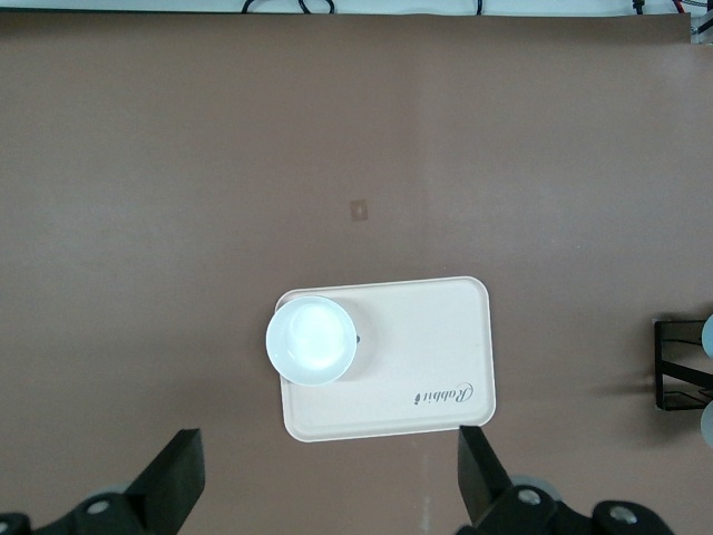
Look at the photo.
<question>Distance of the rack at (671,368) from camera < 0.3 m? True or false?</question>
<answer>false</answer>
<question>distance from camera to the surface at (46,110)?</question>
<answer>0.609 m</answer>
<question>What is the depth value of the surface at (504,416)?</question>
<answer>0.630 m</answer>
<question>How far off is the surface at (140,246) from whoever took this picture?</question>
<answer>0.615 m</answer>
